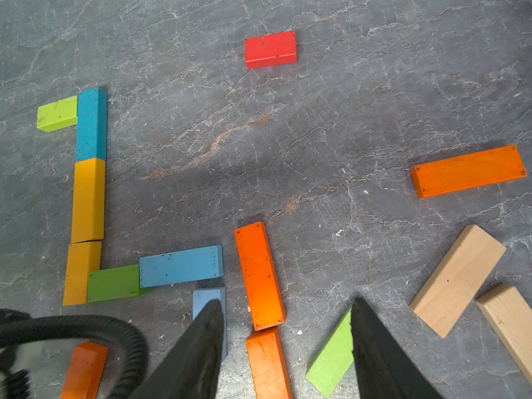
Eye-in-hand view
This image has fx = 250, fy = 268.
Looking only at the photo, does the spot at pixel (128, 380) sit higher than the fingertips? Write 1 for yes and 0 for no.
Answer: 0.
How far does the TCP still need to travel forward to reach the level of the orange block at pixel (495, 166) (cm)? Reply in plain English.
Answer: The orange block at pixel (495, 166) lies ahead of the gripper tips, along the gripper axis, by 14.7 cm.
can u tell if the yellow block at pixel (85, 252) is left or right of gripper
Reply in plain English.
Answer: To center on the yellow block at pixel (85, 252), the arm must translate left.
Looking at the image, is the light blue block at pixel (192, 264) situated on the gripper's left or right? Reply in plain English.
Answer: Measured against the claw, the light blue block at pixel (192, 264) lies left.
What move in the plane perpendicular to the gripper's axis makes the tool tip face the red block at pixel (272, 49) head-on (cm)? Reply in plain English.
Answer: The horizontal and vertical correction to target the red block at pixel (272, 49) is 2.1 cm left and 8.0 cm up.
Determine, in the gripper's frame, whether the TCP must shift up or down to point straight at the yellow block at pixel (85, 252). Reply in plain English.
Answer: In the tool frame, pointing straight at the yellow block at pixel (85, 252) requires the gripper to move down.
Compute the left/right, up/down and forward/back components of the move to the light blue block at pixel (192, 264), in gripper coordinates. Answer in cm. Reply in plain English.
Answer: In the end effector's own frame, reaching the light blue block at pixel (192, 264) takes a move of 9.9 cm left, 10.2 cm down and 12.8 cm forward.
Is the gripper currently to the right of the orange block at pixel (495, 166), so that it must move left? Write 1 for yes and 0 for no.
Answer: 0
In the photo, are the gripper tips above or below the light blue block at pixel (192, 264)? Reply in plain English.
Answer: The gripper tips appear below the light blue block at pixel (192, 264) in the photo.
